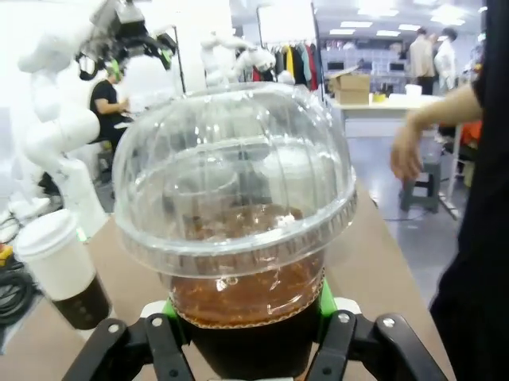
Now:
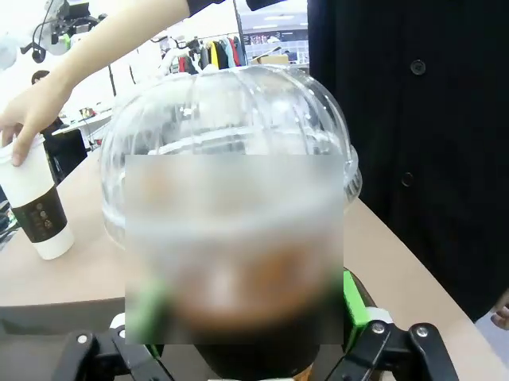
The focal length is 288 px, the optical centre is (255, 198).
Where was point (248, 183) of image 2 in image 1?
moved
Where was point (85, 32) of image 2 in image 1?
[140, 56]
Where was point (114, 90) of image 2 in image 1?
[183, 89]
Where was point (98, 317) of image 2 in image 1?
out of view
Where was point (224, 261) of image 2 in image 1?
moved
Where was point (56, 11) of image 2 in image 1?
[106, 25]
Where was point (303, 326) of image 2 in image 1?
on the gripper
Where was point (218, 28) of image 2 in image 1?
[293, 30]
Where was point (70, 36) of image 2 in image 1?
[120, 61]
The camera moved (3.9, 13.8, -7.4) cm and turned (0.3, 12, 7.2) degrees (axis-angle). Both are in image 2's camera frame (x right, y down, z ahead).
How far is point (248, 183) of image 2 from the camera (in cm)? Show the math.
Match in image 1: it moved, so can't triangulate
Depth ≈ 8.2 cm
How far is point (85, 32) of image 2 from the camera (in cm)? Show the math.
Match in image 1: (140, 56)
Lens distortion: too large to triangulate
Depth ≈ 47.8 cm
